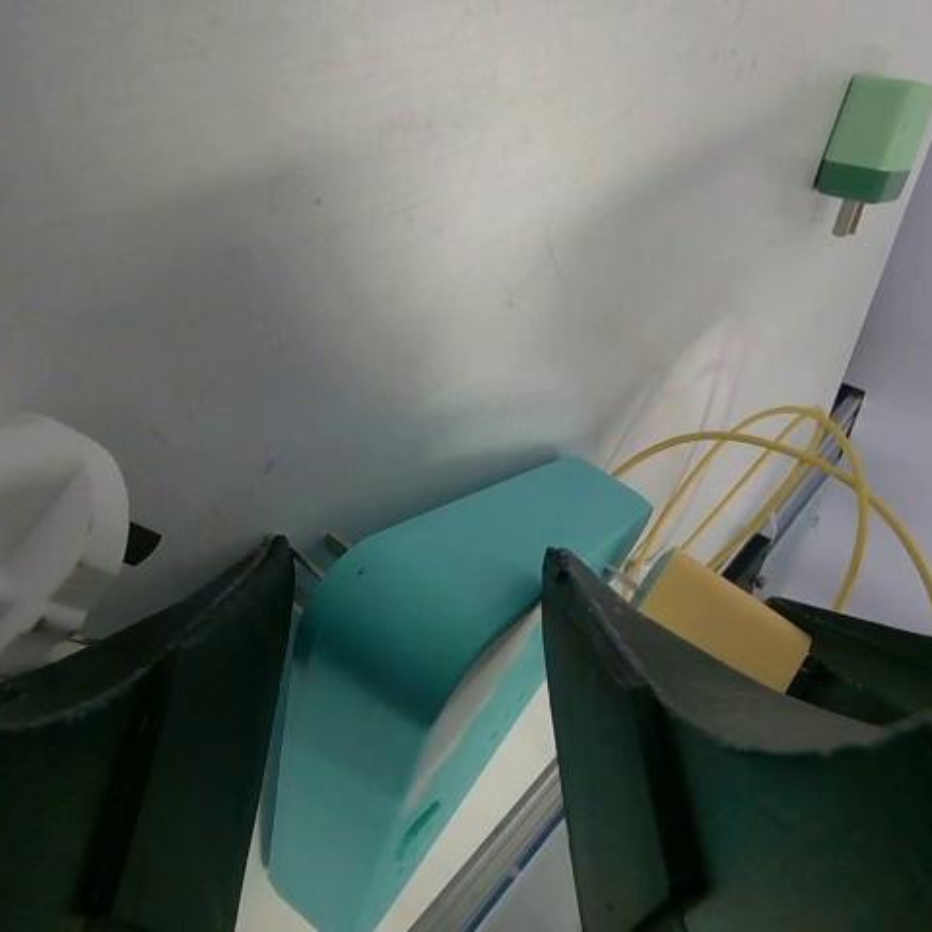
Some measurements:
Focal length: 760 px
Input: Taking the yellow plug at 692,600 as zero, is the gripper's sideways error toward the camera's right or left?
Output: left
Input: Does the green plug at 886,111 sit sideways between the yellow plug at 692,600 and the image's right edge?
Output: yes
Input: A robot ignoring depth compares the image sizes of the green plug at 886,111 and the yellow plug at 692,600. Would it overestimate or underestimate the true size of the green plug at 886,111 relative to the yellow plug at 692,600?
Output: underestimate
